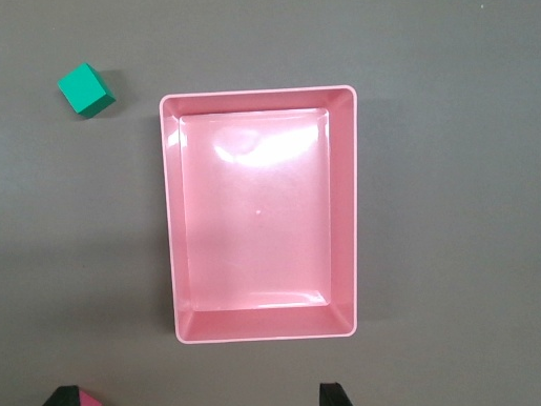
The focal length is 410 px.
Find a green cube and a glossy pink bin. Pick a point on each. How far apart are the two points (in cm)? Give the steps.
Green cube: at (83, 86), depth ≈ 54.4 cm
Glossy pink bin: at (261, 161), depth ≈ 60.4 cm
Difference in the image plane ≈ 25.9 cm
Depth difference = 60.4 − 54.4 = 6.0 cm
Distance = √(difference in the image plane² + depth difference²) = √(25.9² + 6.0²) = 26.6 cm
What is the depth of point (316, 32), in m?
0.574
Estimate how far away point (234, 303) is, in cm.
64.3
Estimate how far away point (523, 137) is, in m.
0.592
